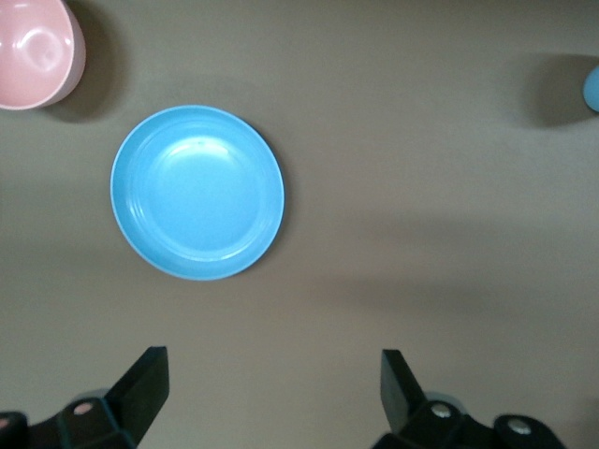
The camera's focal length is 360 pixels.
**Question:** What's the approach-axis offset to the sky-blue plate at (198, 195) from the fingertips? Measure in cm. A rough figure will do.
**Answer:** 27 centimetres

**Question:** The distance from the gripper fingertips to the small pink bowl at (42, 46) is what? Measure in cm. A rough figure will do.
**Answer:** 44 centimetres

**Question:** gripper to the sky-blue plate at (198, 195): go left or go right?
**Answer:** left

